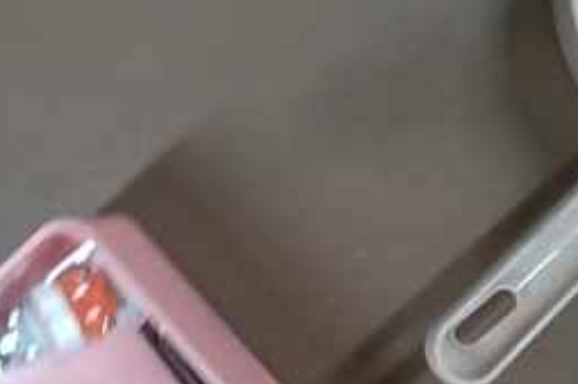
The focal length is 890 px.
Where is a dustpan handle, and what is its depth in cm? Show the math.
Position in the image: (531, 282)
Edge pixels: (517, 248), (567, 298)
Apparent span = √((567 − 517)² + (298 − 248)²) = 71 px
Real span ≈ 3.3 cm
Depth = focal length × real span / apparent span = 890 × 3.3 / 71 = 41.4 cm
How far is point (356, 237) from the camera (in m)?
0.446
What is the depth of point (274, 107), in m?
0.446
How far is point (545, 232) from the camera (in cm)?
43.1
